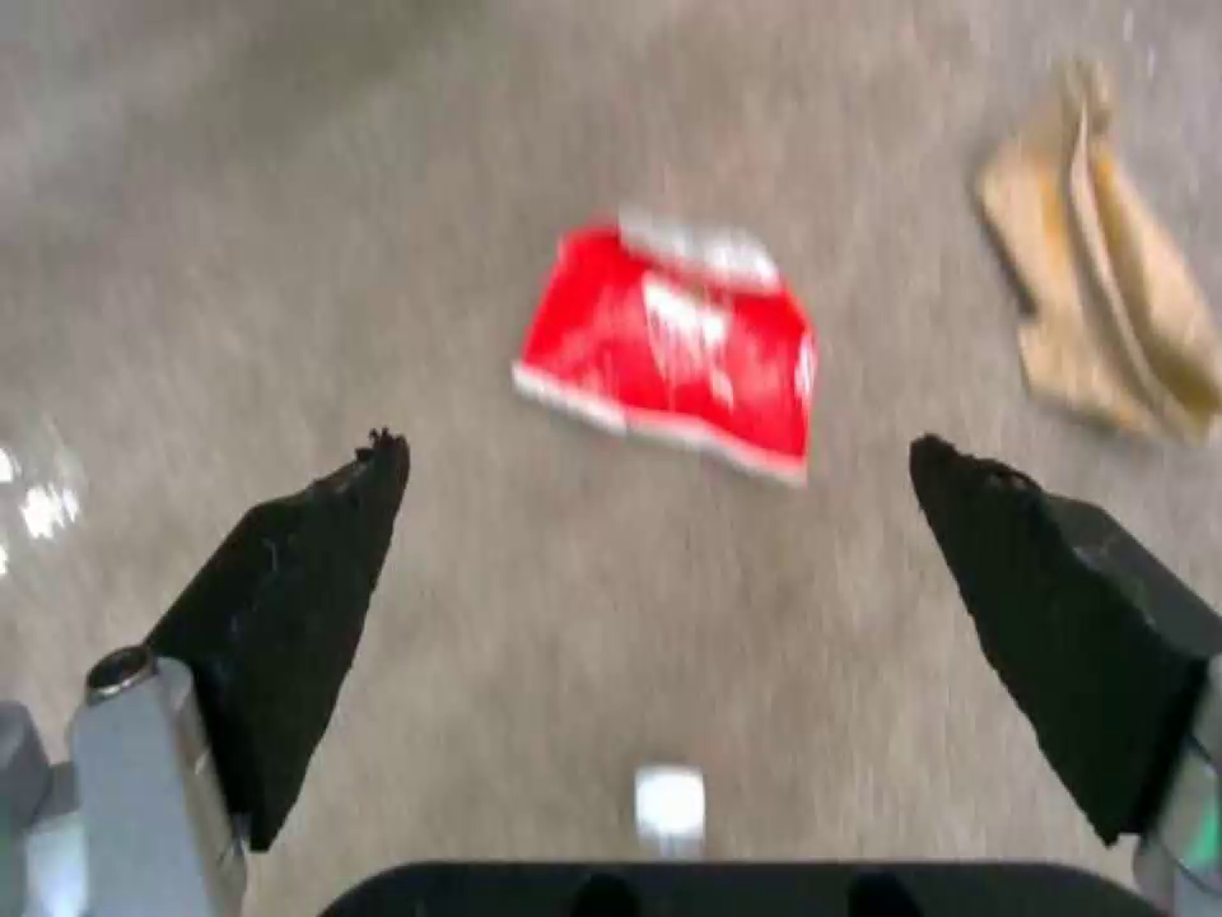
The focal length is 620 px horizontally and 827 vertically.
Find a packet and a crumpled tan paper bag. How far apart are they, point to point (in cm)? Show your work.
Packet: at (667, 338), depth ≈ 32.9 cm
Crumpled tan paper bag: at (1109, 319), depth ≈ 37.2 cm
Offset in the image plane ≈ 27.3 cm
Depth offset = 37.2 − 32.9 = 4.3 cm
Total distance = √(offset in the image plane² + depth offset²) = √(27.3² + 4.3²) = 27.6 cm
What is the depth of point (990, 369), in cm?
39.1
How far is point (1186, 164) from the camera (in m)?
0.464
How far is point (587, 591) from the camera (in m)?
0.320
